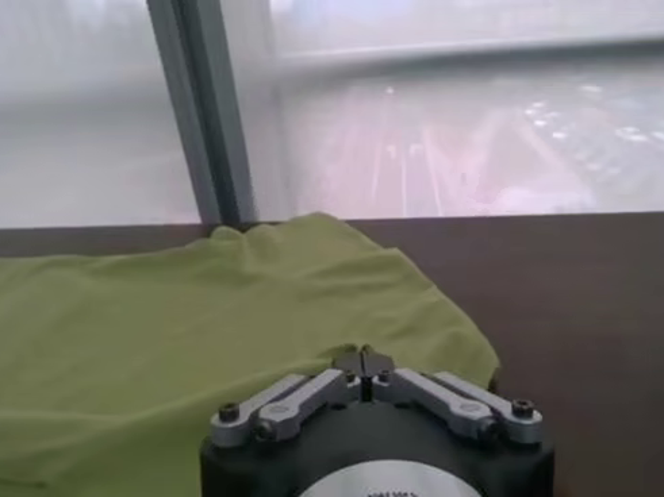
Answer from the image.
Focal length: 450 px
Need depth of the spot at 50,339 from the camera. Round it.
0.38 m
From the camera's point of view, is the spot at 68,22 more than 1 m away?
no
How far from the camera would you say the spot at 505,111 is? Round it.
0.61 m
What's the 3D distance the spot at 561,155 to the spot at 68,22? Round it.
0.73 m
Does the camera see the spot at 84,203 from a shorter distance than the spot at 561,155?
no
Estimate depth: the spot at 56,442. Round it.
0.26 m
